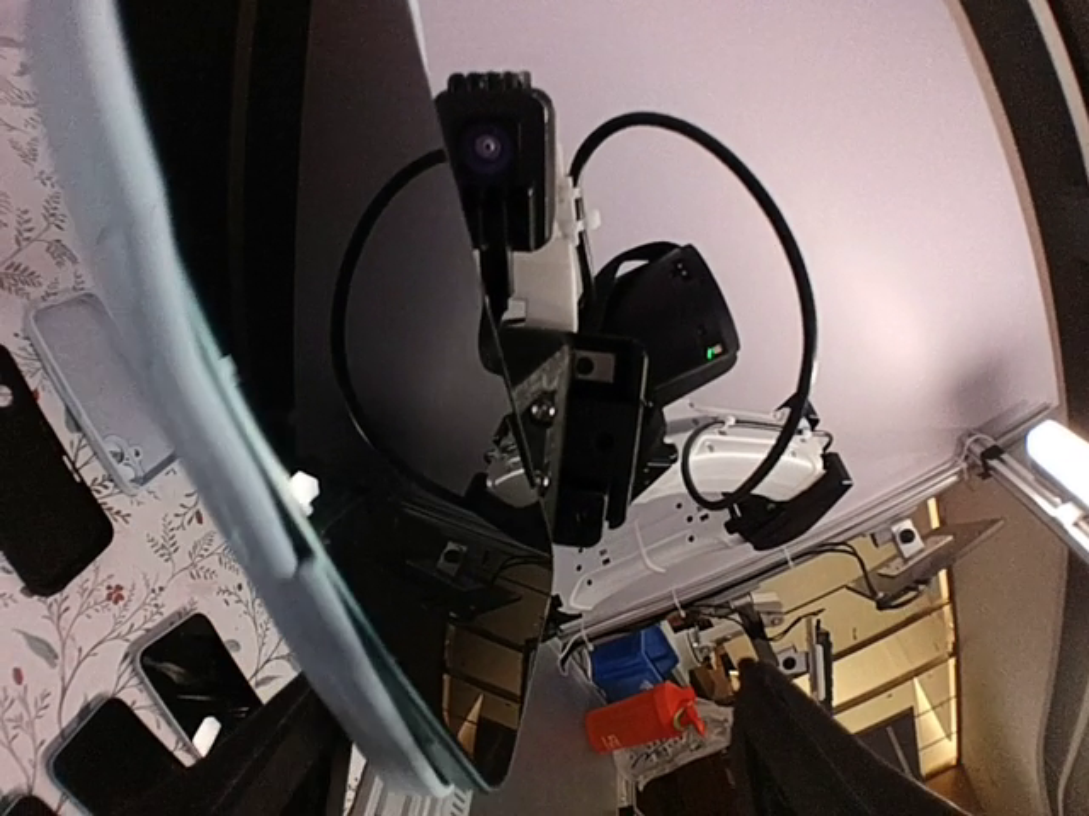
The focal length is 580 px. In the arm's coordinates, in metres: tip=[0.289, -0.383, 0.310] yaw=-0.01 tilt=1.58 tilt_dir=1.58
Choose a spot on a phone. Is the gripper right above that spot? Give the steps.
Phone: at (188, 667)
Where the gripper would land: (5, 779)
Error right in the picture: about 0.056 m
Error up in the picture: about 0.136 m
Picture right, in the arm's axes = (cos(yaw), sin(yaw)) = (cos(-0.01), sin(-0.01)) = (1.000, -0.010)
Picture up, in the arm's axes = (-sin(yaw), cos(yaw)) = (0.010, 1.000)
Move = error right * picture right + error up * picture up = 0.056 * (1.000, -0.010) + 0.136 * (0.010, 1.000) = (0.057, 0.135) m
Target = tip + move = (0.289, -0.383) + (0.057, 0.135) = (0.346, -0.248) m
Length of the move = sqrt(0.057^2 + 0.135^2) = 0.147 m
Lined up (within 0.02 m)? 0.147 >= 0.02, so no
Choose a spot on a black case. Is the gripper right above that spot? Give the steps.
Black case: at (55, 527)
Where the gripper would land: (5, 779)
Error right in the picture: about -0.065 m, ignoring height (the point only appears right of the landing spot because of the viewpoint)
Error up in the picture: about 0.135 m
Picture right, in the arm's axes = (cos(yaw), sin(yaw)) = (cos(-0.01), sin(-0.01)) = (1.000, -0.010)
Picture up, in the arm's axes = (-sin(yaw), cos(yaw)) = (0.010, 1.000)
Move = error right * picture right + error up * picture up = -0.065 * (1.000, -0.010) + 0.135 * (0.010, 1.000) = (-0.064, 0.136) m
Target = tip + move = (0.289, -0.383) + (-0.064, 0.136) = (0.225, -0.247) m
Length of the move = sqrt((-0.064)^2 + 0.136^2) = 0.150 m
Lined up (within 0.02 m)? 0.150 >= 0.02, so no
